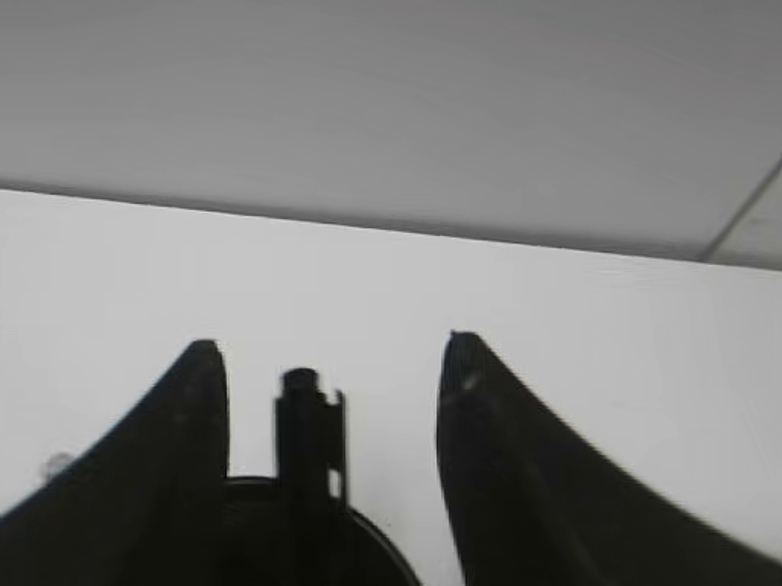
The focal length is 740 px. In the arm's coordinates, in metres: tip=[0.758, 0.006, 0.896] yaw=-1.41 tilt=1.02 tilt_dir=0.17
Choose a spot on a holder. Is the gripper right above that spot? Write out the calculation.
Holder: pixel (391, 573)
Where the gripper would land: (337, 449)
Error right in the image ≈ 0.010 m
Error up in the image ≈ -0.018 m
Image right, in the arm's axes = (cos(yaw), sin(yaw)) = (cos(-1.41), sin(-1.41)) = (0.160, -0.987)
Image up, in the arm's axes = (-sin(yaw), cos(yaw)) = (0.987, 0.160)
Move = error right × image right + error up × image up = 0.010 × (0.160, -0.987) + (-0.018) × (0.987, 0.160) = (-0.016, -0.013) m
Goal = tip + move = (0.758, 0.006) + (-0.016, -0.013) = (0.742, -0.007) m
Length of the move = √((-0.016)² + (-0.013)²) = 0.021 m
Lined up (within 0.02 m)? 0.021 ≥ 0.02, so no
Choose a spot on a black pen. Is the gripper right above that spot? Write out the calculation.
Black pen: pixel (308, 481)
Where the gripper would land: (337, 449)
Error right in the image ≈ -0.006 m
Error up in the image ≈ -0.004 m
Image right, in the arm's axes = (cos(yaw), sin(yaw)) = (cos(-1.41), sin(-1.41)) = (0.160, -0.987)
Image up, in the arm's axes = (-sin(yaw), cos(yaw)) = (0.987, 0.160)
Move = error right × image right + error up × image up = -0.006 × (0.160, -0.987) + (-0.004) × (0.987, 0.160) = (-0.005, 0.005) m
Goal = tip + move = (0.758, 0.006) + (-0.005, 0.005) = (0.753, 0.011) m
Length of the move = √((-0.005)² + 0.005²) = 0.007 m
Lined up (within 0.02 m)? 0.007 < 0.02, so yes
